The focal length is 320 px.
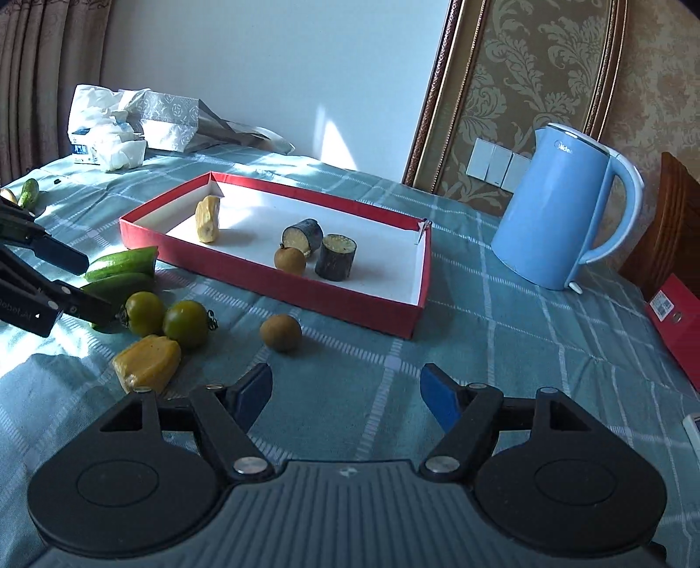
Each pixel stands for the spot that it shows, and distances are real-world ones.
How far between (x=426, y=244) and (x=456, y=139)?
41.3 cm

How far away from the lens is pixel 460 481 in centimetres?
5.3

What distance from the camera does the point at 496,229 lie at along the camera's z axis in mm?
562

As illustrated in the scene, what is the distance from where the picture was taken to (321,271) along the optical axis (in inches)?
12.34

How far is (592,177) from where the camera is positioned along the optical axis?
331mm

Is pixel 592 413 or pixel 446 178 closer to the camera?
pixel 592 413

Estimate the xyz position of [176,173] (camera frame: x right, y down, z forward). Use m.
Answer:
(-0.292, -0.202, 0.486)

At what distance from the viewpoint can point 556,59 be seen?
0.463 metres

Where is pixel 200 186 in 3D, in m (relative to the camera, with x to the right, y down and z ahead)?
(-0.203, -0.145, 0.407)

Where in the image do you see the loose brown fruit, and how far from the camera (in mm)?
(280, 333), 227 mm

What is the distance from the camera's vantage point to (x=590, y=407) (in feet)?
0.787

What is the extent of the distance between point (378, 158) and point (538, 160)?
1.505ft

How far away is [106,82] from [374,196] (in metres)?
1.234

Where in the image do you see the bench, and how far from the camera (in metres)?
[503,350], 0.288 metres

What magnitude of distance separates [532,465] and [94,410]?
0.224 meters

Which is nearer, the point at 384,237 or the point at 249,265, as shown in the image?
the point at 249,265

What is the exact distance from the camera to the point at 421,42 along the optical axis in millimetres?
572

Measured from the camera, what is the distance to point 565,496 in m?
0.040

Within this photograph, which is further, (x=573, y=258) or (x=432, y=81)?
(x=432, y=81)
